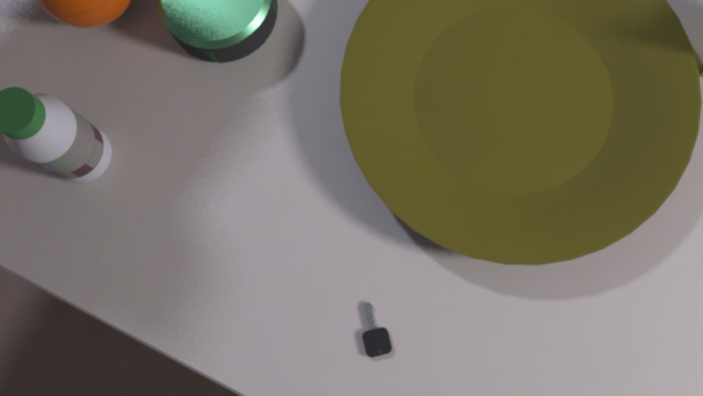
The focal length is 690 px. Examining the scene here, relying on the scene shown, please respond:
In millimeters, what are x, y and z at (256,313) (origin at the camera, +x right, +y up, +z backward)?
(-67, -81, -489)

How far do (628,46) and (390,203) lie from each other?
0.691ft

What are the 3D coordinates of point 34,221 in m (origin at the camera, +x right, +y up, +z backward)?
(-0.233, -0.017, -0.512)

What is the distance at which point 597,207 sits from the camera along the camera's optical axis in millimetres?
477

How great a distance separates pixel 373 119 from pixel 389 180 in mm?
48

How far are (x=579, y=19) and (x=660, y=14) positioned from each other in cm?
5.5

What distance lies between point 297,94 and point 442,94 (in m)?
0.108

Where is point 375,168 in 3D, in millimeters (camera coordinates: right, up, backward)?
(17, 20, -483)

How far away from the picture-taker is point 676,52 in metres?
0.489

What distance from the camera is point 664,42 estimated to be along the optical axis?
49.3cm

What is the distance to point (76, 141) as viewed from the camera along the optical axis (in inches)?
18.24

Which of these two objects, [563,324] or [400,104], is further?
[400,104]

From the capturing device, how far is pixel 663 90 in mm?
489

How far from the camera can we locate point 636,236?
485 mm

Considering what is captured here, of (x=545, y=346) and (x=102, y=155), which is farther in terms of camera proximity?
(x=102, y=155)

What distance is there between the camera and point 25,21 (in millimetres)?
546

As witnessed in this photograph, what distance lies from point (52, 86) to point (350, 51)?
0.232 metres

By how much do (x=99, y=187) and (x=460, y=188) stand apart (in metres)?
0.265

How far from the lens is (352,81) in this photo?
0.497m

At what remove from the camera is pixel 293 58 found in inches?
20.76
